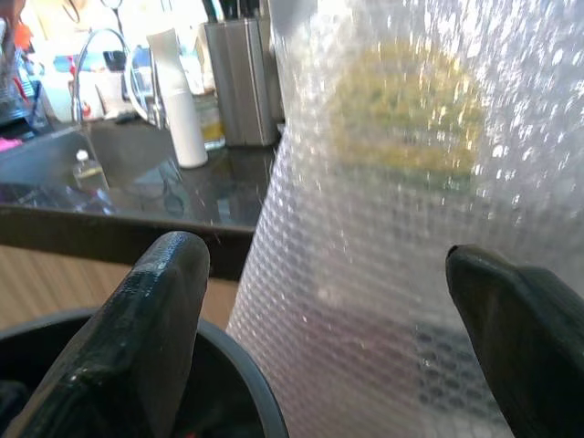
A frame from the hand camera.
[request] If this photo were printed on thin paper, held up to a light and viewed from the back, on which side would the white bottle at column 181, row 114 be: right or left? Format: JSON
[reply] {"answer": "right"}
[request] To get the white bottle at column 181, row 114 more centred, should the arm rotate the camera a bit left? Format: JSON
[reply] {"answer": "yes"}
